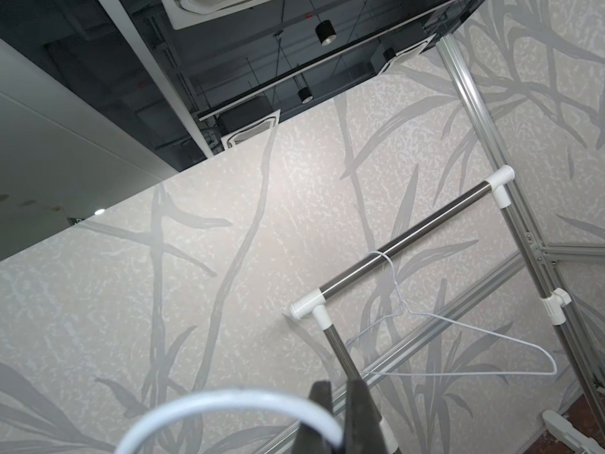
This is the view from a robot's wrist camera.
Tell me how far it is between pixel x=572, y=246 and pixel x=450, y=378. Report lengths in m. 0.420 m
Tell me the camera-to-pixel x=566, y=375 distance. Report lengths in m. 0.808 m
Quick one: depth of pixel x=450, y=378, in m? 0.763 m
